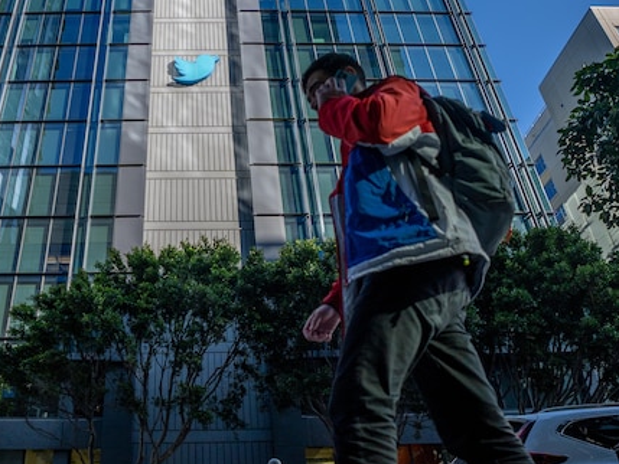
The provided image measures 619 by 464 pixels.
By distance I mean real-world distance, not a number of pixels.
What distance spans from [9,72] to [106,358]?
18.6 meters

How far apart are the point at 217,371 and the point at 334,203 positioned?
45.4 ft

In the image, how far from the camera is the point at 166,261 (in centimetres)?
1524

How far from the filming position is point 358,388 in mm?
1643

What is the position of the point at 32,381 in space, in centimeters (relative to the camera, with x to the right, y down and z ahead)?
(-727, 395, 1410)

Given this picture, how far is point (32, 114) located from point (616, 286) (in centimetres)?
2312

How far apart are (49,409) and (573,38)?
33197 millimetres

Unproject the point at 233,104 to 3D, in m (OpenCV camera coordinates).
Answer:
(-3.70, -6.00, 27.39)

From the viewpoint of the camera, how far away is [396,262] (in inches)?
72.8

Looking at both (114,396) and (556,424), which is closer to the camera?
(556,424)

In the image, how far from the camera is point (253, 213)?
2337 cm

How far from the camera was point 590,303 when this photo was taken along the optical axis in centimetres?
1513

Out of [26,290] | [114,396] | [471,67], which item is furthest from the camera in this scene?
[471,67]

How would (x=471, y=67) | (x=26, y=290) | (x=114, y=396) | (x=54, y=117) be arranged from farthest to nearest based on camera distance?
(x=471, y=67), (x=54, y=117), (x=26, y=290), (x=114, y=396)

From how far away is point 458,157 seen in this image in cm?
212

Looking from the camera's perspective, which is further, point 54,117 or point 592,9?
point 592,9

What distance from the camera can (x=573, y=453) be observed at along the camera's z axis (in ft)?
16.9

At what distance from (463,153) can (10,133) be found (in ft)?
86.7

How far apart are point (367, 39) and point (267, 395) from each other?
20.3 meters

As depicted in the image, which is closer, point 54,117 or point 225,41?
point 54,117

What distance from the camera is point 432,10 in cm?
3295

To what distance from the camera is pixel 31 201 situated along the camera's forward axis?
22.3 m

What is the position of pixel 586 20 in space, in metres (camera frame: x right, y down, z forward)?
(14.17, -11.10, 34.65)
